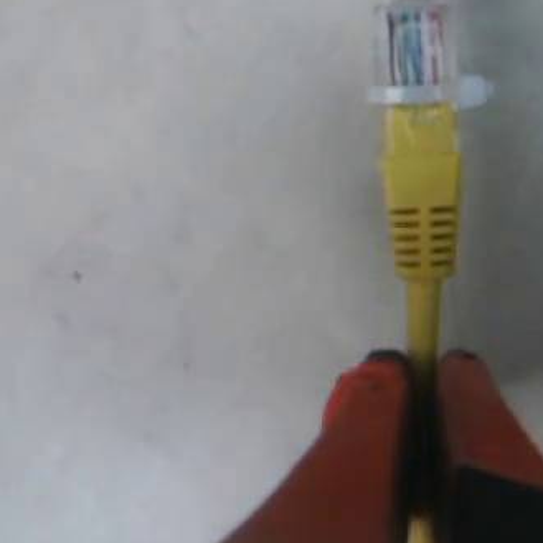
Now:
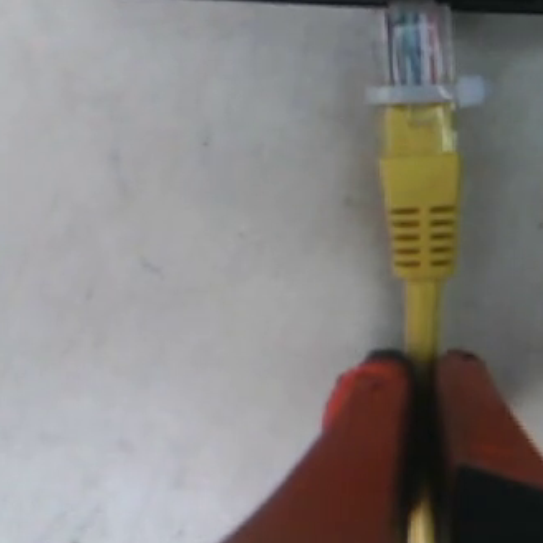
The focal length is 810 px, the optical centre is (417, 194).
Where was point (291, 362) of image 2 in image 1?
[299, 144]
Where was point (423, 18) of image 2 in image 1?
moved
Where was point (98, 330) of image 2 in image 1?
[132, 80]
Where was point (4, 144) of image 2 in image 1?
out of view
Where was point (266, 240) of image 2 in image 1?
[297, 28]
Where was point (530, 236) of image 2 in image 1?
[539, 71]
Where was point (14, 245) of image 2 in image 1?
out of view
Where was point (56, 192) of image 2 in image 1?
out of view
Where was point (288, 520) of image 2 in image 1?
on the gripper
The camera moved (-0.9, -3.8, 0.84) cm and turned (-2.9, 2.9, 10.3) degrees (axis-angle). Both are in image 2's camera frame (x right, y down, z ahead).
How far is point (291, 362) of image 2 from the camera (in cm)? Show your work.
Match in image 1: (299, 144)
Lens distortion: small
With the camera's turn undone = (299, 144) rotated by (2.9, -2.9, -10.3) degrees = (246, 128)
Parallax in y = 128 - 362 = -234 px
Pixels from centre = 128 - 194 = -66 px
Depth = (focal length * move down - pixels from centre * move ahead) / parallax = (810 * (-3.8) - (-66) * 0.84) / (-234) = (-3078 - (-55.44)) / (-234) = -3022.56 / (-234) = 12.9 cm
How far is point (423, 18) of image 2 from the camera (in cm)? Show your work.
Match in image 1: it moved, so can't triangulate
Depth by eye ≈ 10.8 cm
